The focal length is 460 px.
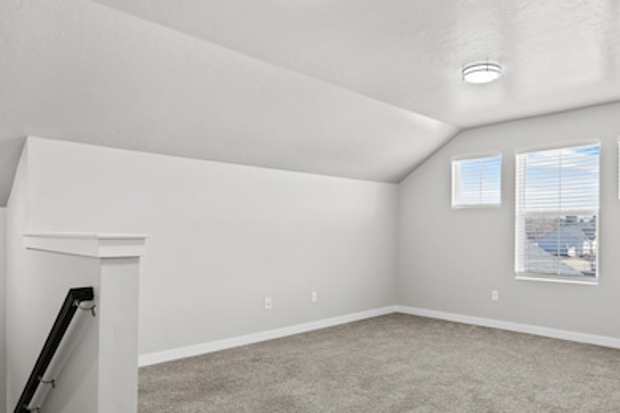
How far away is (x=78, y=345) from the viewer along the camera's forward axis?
265 centimetres

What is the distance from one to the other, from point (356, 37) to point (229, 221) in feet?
7.97

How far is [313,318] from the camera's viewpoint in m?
5.50

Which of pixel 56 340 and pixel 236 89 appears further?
pixel 236 89

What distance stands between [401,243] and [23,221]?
14.2 feet

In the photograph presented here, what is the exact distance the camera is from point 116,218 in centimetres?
416

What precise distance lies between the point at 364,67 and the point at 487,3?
124cm

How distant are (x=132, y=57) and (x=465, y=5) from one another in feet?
7.19

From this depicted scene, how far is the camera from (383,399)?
3.14 meters

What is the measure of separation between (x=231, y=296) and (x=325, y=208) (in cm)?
160

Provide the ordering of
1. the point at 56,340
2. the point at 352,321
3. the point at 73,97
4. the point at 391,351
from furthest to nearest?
1. the point at 352,321
2. the point at 391,351
3. the point at 73,97
4. the point at 56,340

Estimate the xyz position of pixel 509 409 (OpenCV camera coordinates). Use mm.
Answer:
(1339, 1359, 2860)

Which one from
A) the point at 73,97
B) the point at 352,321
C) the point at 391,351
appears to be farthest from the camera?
the point at 352,321

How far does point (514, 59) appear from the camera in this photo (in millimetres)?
3357

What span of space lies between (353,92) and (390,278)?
9.77ft

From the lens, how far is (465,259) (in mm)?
5545

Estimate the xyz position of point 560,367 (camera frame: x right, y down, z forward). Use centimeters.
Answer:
(216, 139, 364)

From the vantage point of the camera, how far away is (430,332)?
505 centimetres

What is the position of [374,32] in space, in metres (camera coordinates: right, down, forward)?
(0.43, -1.12, 3.01)

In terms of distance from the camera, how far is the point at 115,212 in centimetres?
415

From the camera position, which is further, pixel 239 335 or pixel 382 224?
pixel 382 224

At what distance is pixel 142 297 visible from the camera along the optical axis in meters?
4.18

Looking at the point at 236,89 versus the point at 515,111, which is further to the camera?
the point at 515,111
